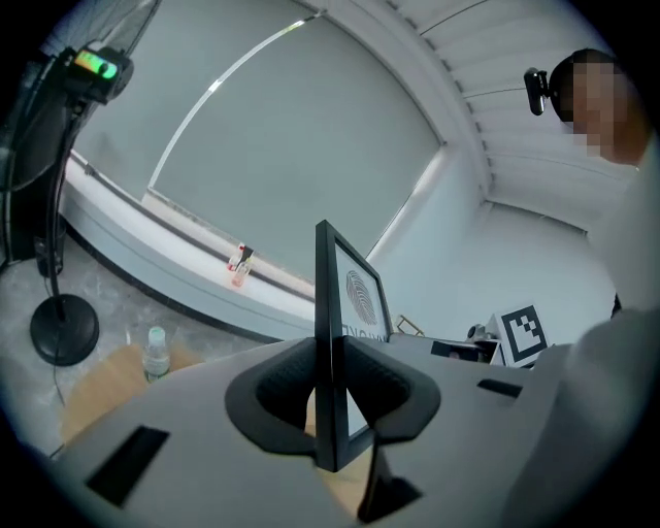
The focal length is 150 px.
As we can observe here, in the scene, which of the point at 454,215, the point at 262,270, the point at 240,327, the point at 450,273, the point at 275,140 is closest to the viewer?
the point at 275,140

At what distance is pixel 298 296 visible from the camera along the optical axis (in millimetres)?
1603

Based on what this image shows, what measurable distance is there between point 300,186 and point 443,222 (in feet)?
5.283

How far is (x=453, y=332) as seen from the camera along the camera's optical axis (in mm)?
1620

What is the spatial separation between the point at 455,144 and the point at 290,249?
2.218m

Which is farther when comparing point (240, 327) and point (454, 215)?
point (454, 215)

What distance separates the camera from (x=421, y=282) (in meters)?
1.818

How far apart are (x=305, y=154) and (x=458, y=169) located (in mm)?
1705

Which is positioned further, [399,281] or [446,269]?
[446,269]

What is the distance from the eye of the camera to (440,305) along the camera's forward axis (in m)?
1.847

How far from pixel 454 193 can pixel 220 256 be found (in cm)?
249.5

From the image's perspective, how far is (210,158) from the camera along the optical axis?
2.666 feet

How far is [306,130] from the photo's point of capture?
0.969 metres

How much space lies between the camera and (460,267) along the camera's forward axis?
72.25 inches

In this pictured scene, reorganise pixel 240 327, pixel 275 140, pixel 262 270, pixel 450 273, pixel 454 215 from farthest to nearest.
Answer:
1. pixel 450 273
2. pixel 454 215
3. pixel 262 270
4. pixel 240 327
5. pixel 275 140

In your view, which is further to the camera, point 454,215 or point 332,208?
point 454,215

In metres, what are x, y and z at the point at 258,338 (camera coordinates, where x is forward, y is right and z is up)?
(1.236, -0.649, -0.702)

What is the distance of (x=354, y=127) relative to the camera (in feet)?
3.506

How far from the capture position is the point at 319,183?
115.8 centimetres

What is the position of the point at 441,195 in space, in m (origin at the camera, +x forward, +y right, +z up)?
(1.395, 1.176, 0.690)

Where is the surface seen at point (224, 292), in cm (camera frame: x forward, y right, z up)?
(97.0, -75.5, -22.9)

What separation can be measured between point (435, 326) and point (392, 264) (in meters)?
1.216

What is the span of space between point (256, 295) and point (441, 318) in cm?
222.2
